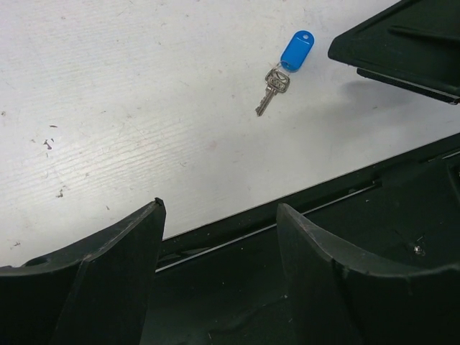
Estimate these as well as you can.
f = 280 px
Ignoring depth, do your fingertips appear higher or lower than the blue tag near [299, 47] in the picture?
The fingertips are lower in the picture.
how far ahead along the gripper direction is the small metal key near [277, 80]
17.3 centimetres forward.
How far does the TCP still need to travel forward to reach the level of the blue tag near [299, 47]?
Around 20.3 centimetres to go.
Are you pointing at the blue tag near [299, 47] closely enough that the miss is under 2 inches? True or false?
false
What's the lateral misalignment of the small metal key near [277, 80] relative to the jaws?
5.1 centimetres to the right or so.
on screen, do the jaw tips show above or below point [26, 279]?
The jaw tips appear above point [26, 279] in the picture.
